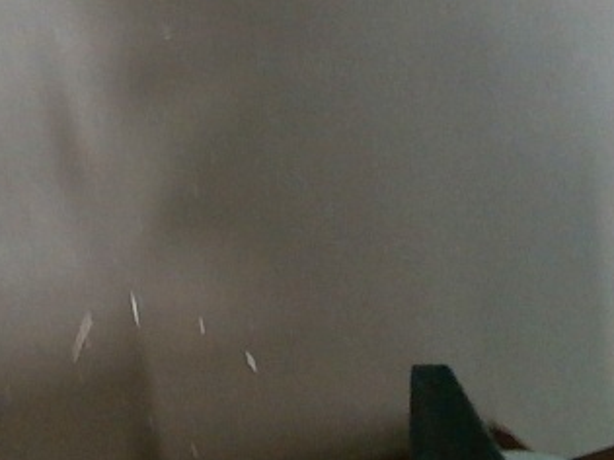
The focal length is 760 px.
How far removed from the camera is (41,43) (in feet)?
0.787

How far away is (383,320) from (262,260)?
58 mm

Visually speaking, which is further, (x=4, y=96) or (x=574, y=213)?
(x=574, y=213)

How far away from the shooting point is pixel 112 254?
26.7 cm

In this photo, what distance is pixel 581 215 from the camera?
1.073 ft

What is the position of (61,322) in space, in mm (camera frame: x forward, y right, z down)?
(268, -89, 33)

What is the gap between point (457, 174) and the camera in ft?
0.996

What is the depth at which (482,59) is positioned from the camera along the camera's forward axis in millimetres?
294

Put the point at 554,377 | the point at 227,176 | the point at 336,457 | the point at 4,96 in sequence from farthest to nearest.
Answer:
the point at 554,377 > the point at 336,457 > the point at 227,176 > the point at 4,96

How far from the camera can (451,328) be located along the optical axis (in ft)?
1.055

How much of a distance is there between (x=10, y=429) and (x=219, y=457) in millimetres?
81

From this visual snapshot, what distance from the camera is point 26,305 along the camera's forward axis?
262 mm

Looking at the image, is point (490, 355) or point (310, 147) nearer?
point (310, 147)

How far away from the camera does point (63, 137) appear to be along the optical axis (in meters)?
0.250

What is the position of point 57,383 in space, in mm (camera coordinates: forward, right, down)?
(273, -92, 56)

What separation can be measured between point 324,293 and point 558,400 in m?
0.123

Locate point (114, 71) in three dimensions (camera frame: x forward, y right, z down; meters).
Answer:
(0.250, -0.066, -0.054)

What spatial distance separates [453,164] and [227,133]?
0.300ft

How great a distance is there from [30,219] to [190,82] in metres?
0.073

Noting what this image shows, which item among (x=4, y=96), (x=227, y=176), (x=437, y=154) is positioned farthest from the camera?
(x=437, y=154)

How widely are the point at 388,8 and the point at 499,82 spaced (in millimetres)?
55

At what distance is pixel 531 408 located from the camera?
0.345 meters

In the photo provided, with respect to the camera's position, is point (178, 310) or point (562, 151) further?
point (562, 151)
